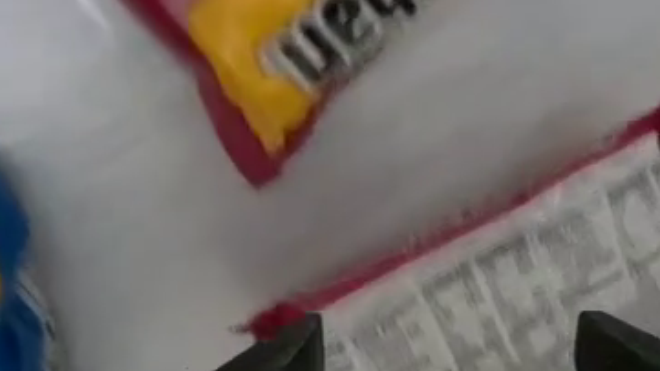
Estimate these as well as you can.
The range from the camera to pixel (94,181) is 145 mm.
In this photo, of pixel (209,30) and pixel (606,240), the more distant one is pixel (606,240).
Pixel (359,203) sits 159 mm from the camera.
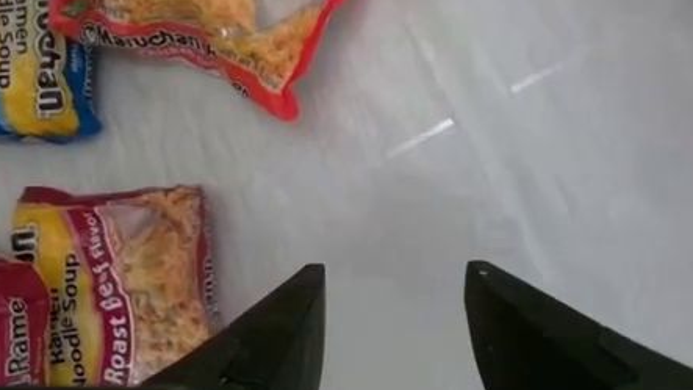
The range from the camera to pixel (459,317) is 244 mm.
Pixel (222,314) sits 258 mm from the camera.
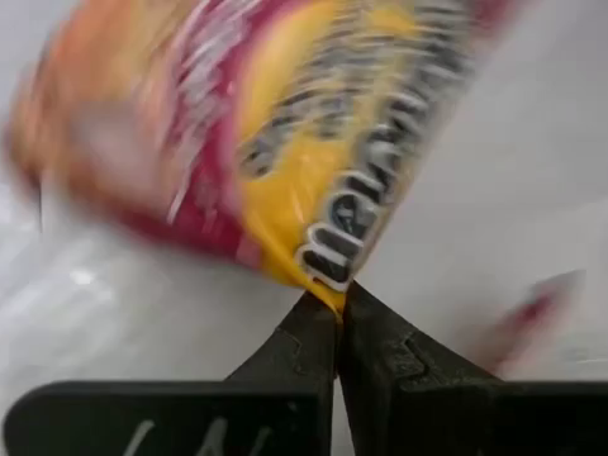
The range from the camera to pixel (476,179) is 174 mm.
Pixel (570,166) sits 193 mm from the camera.
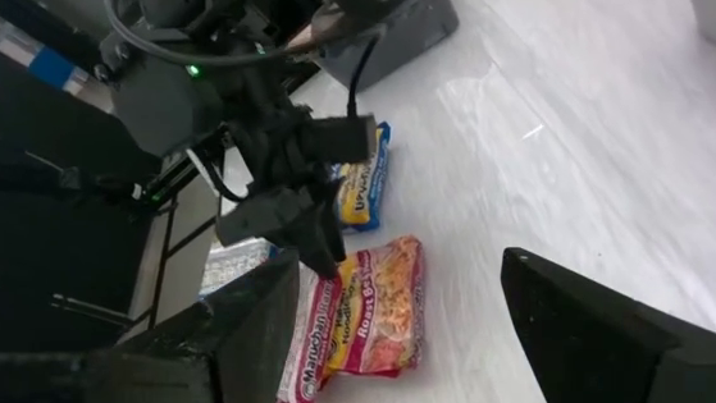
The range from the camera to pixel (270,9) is 2580 mm.
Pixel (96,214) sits 2585 mm from the camera.
